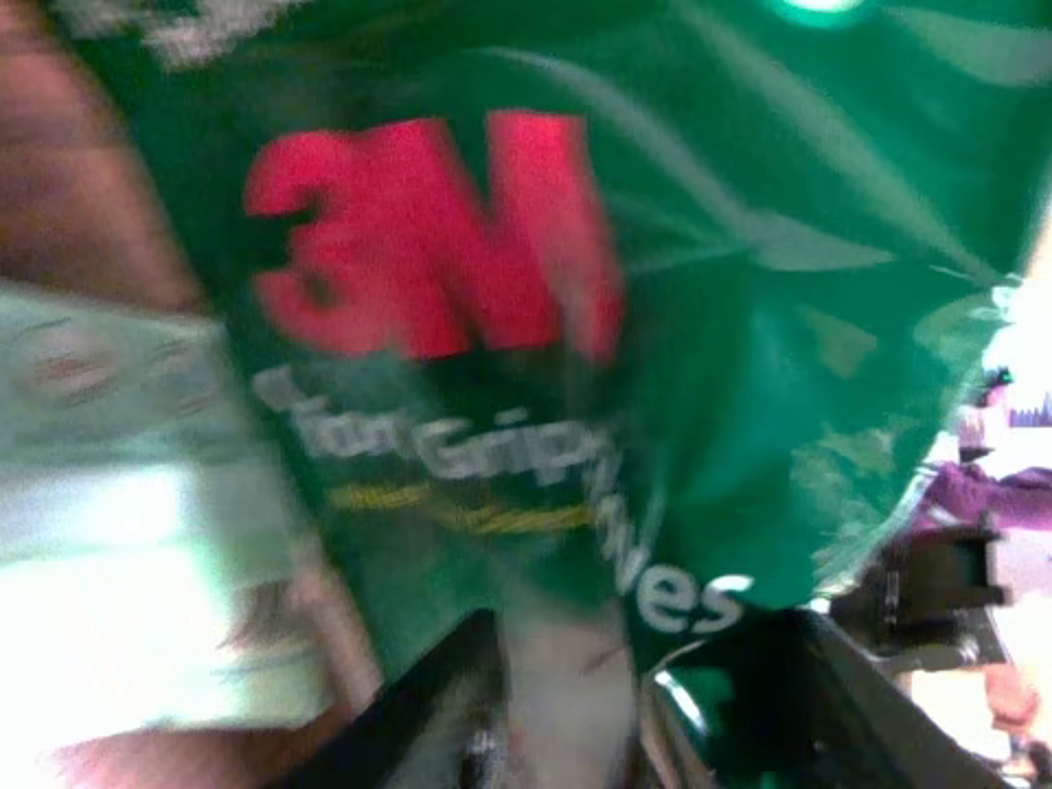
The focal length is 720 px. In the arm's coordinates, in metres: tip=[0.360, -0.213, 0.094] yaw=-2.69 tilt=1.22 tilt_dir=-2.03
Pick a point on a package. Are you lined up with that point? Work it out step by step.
Package: at (603, 239)
Going straight down, the gripper lands at: (145, 595)
Offset right in the image ≈ -0.025 m, after correcting for the viewing angle (in raw pixels, the point is right of the landing spot)
Offset up in the image ≈ 0.048 m
Image right, in the arm's axes = (cos(yaw), sin(yaw)) = (cos(-2.69), sin(-2.69)) = (-0.900, -0.436)
Image up, in the arm's axes = (-sin(yaw), cos(yaw)) = (0.436, -0.900)
Move = offset right × image right + offset up × image up = -0.025 × (-0.900, -0.436) + 0.048 × (0.436, -0.900) = (0.043, -0.032) m
New position = tip + move = (0.360, -0.213) + (0.043, -0.032) = (0.403, -0.245) m
Distance to move = √(0.043² + (-0.032)²) = 0.054 m
Lined up (within 0.02 m)? 0.054 ≥ 0.02, so no
